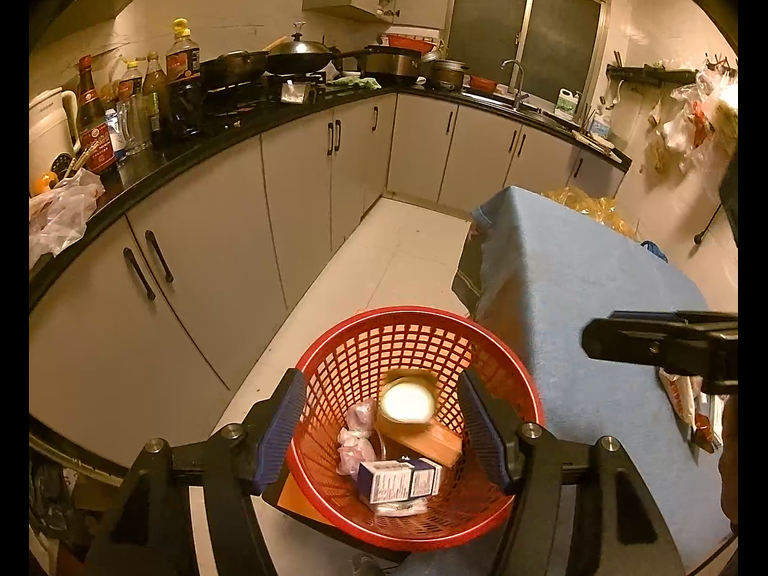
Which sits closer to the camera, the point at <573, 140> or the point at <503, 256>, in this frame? The point at <503, 256>.
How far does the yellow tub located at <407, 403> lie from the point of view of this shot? 284 millimetres.
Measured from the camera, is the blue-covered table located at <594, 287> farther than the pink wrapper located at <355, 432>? Yes.
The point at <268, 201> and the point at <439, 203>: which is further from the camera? The point at <439, 203>.
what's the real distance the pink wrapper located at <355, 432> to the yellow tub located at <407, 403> 62 millimetres.
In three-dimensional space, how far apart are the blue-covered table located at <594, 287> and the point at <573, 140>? 1371 millimetres.
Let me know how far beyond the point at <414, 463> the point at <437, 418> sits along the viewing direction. 40 millimetres.
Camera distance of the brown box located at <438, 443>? 265 millimetres.
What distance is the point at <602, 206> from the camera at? 801 millimetres.
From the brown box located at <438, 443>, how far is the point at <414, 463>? 33 millimetres.
